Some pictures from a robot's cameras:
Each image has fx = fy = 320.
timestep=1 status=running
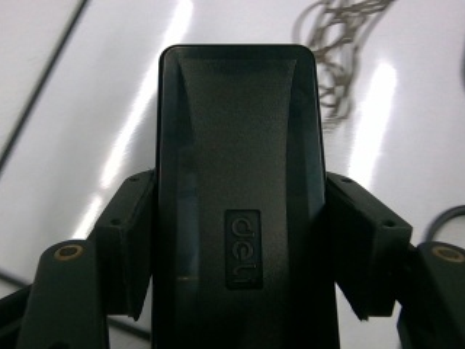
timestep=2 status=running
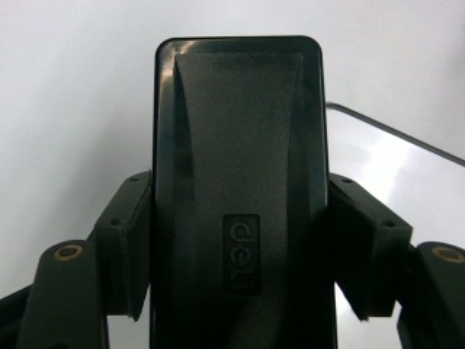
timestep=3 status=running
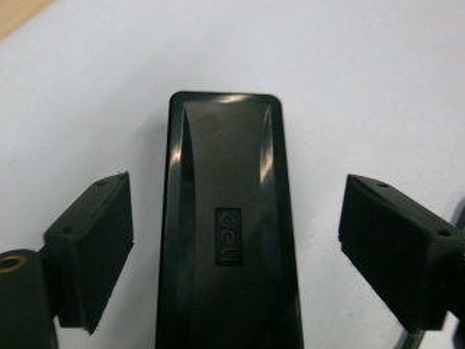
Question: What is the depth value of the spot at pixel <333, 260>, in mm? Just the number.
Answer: 148

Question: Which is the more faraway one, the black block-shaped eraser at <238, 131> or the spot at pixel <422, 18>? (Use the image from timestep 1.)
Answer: spot at pixel <422, 18>

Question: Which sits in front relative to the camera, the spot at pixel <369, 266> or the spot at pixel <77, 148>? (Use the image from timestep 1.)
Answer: spot at pixel <369, 266>

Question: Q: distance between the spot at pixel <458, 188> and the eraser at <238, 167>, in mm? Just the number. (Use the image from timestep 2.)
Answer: 158

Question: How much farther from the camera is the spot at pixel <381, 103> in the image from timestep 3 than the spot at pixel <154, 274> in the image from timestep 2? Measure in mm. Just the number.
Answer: 110

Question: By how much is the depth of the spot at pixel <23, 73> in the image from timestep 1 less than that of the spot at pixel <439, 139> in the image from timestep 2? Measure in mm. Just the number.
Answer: 63

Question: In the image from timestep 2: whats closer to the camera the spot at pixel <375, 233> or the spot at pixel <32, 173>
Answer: spot at pixel <375, 233>

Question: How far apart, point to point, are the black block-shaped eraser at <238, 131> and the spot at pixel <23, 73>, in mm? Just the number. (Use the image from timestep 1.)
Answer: 105

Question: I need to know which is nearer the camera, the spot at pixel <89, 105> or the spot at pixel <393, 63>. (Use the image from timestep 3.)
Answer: spot at pixel <89, 105>

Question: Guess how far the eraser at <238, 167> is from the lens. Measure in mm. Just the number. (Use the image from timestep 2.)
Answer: 80

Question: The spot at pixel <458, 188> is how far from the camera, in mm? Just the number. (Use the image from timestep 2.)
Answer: 180

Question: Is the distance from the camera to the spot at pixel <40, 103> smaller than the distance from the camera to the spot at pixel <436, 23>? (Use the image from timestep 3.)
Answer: yes

